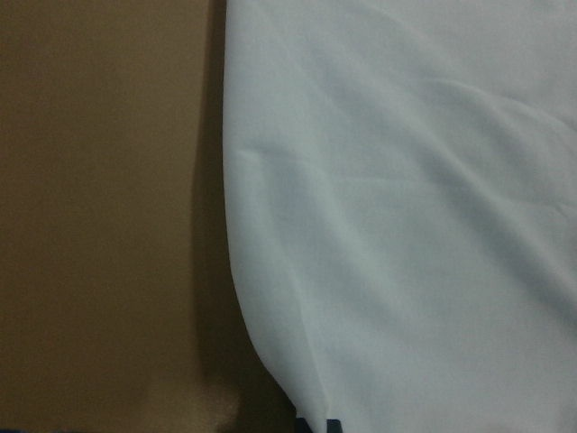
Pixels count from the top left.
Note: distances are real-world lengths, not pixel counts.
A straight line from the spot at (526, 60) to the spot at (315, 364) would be 8.1in long.
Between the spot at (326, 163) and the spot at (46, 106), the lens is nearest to the spot at (46, 106).
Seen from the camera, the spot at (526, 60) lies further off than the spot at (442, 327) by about 1.4in.
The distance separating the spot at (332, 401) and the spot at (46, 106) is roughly 6.1in.
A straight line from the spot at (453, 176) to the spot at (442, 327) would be 3.0in long.
